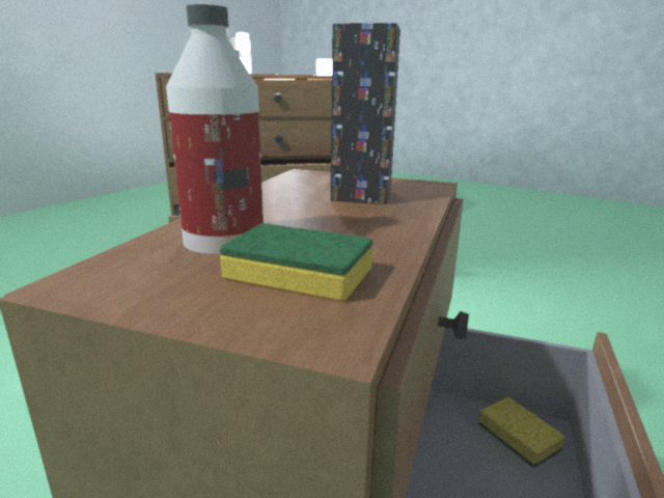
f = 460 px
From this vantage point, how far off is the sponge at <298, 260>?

29.8 cm

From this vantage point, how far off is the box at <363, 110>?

49.2 cm

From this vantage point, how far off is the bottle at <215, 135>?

34.0 cm

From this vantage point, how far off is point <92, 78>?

238.7 cm

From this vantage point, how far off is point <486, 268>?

165.5 cm

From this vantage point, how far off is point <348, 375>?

22.4 cm

